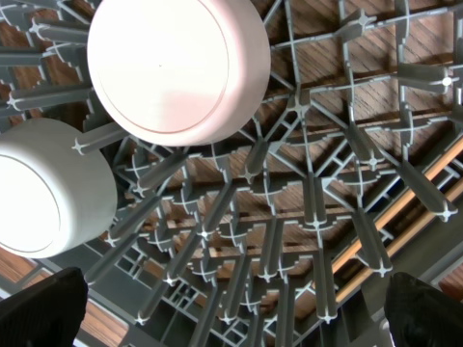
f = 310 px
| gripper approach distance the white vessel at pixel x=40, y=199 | 12.2 cm. |
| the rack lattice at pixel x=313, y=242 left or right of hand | Right. |
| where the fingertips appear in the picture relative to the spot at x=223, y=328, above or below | Above. |
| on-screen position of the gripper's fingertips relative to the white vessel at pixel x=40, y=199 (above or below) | Below. |
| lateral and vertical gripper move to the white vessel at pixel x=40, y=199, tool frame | 14.1 cm left / 4.2 cm down. |
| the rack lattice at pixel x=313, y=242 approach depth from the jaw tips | 16.4 cm. |
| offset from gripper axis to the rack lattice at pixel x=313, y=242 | 7.2 cm right / 11.3 cm down. |
